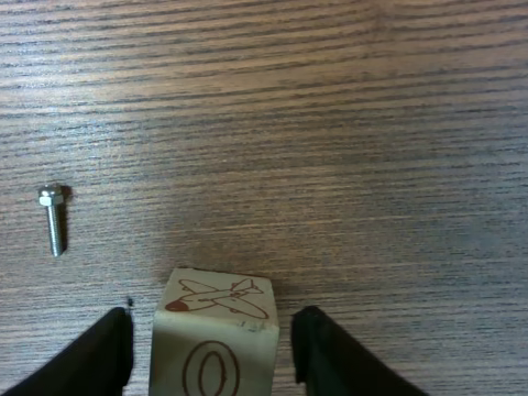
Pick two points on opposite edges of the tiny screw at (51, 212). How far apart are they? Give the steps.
Real span ≈ 2.1 cm
Opposite edges: (51, 184), (51, 250)
Span in the image = 250 − 184 = 66 px
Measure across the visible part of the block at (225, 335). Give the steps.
Real span ≈ 2.9 cm
Opposite edges: (152, 331), (278, 338)
Span in the image = √((278 − 152)² + (338 − 331)²) = 126 px
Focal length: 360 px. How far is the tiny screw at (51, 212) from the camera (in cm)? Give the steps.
Depth = focal length × real span / span in the image = 360 × 2.1 / 66 = 11.5 cm
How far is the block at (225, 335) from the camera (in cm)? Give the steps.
Depth = focal length × real span / span in the image = 360 × 2.9 / 126 = 8.3 cm
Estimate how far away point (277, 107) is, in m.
0.105
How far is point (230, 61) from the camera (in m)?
0.104
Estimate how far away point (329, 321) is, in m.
0.081
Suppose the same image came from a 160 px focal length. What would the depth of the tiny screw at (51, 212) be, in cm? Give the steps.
Depth = focal length × real span / span in the image = 160 × 2.1 / 66 = 5.1 cm
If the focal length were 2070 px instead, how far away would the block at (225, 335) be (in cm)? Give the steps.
Depth = focal length × real span / span in the image = 2070 × 2.9 / 126 = 47.6 cm
